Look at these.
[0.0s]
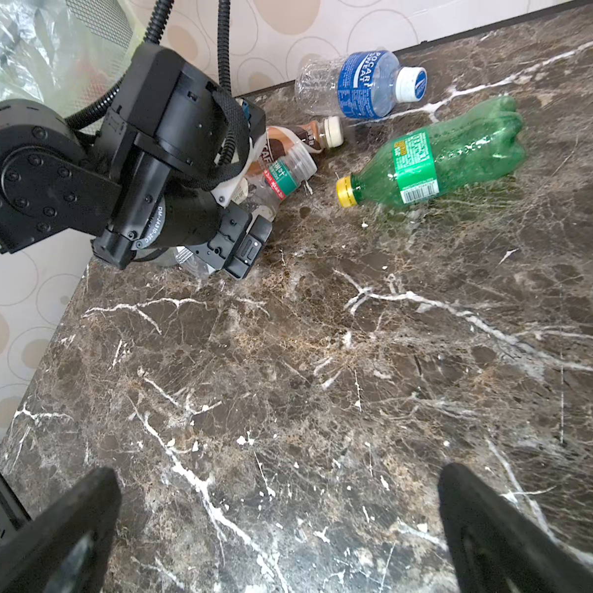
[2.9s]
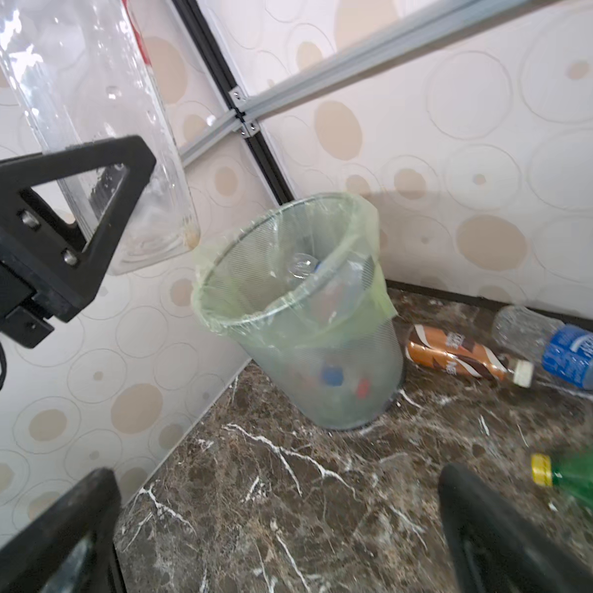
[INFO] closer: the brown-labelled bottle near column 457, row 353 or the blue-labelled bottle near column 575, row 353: the blue-labelled bottle
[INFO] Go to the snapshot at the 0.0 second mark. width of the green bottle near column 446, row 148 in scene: 6.0 cm
